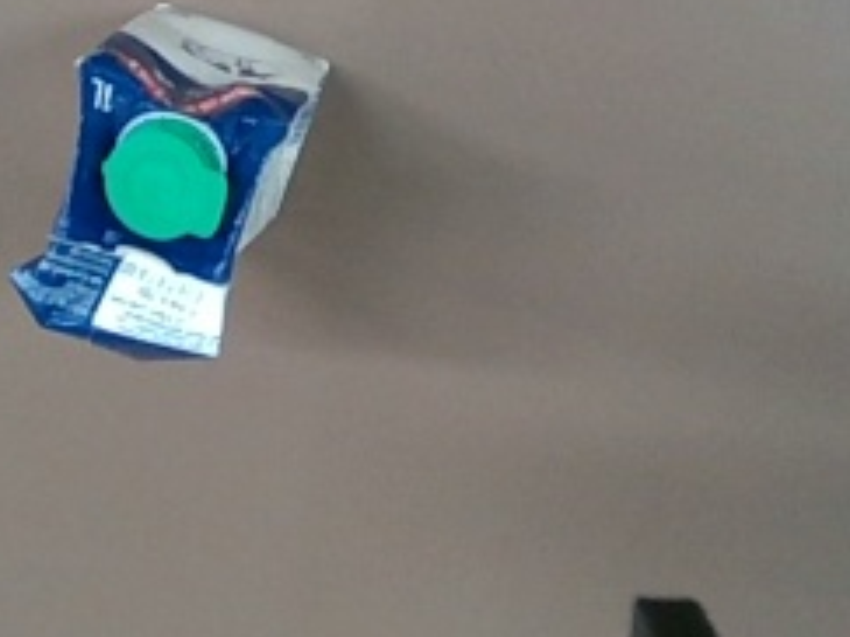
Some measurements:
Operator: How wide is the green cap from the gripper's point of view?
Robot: 3.4 cm
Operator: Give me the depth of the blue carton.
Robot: 37.8 cm
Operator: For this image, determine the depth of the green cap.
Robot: 35.9 cm
